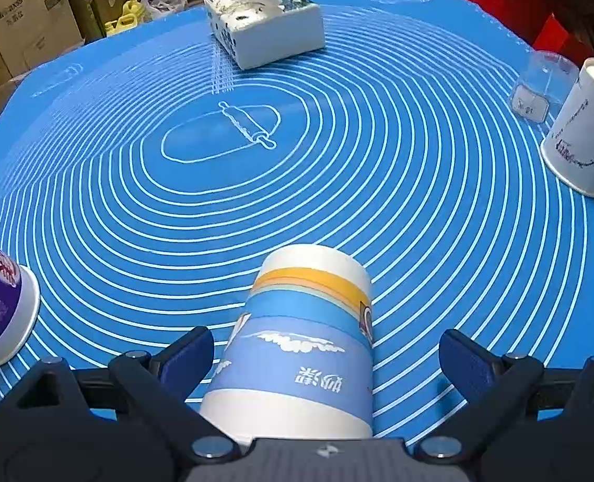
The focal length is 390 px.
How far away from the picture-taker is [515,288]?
18.6cm

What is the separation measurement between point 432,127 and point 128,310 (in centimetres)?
24.3

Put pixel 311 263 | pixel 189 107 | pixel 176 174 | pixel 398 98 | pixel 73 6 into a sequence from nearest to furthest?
pixel 311 263 < pixel 176 174 < pixel 398 98 < pixel 189 107 < pixel 73 6

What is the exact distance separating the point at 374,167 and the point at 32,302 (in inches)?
9.81

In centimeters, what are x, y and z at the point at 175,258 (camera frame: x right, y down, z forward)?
(-7.4, 1.1, 22.9)

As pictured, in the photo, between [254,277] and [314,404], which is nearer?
[314,404]

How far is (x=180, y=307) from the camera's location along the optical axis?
208mm

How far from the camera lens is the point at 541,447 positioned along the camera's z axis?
49 millimetres

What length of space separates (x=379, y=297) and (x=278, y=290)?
72 mm

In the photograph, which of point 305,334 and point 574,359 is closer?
point 305,334

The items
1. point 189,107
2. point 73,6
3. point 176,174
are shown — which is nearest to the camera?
point 176,174

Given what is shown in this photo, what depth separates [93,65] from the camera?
0.44 m

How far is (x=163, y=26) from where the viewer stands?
0.48 metres

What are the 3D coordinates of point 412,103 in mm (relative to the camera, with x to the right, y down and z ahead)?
(92, -111, 290)

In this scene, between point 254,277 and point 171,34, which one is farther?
point 171,34

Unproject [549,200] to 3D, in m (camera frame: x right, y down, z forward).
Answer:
(0.165, -0.027, 0.217)

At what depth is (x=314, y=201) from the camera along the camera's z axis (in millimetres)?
240

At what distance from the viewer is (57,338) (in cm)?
20.5

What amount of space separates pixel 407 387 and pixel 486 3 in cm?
110.0

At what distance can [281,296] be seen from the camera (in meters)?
0.14

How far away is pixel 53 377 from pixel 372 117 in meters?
0.27

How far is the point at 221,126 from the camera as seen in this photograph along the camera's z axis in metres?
0.30

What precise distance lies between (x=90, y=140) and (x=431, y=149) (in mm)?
300
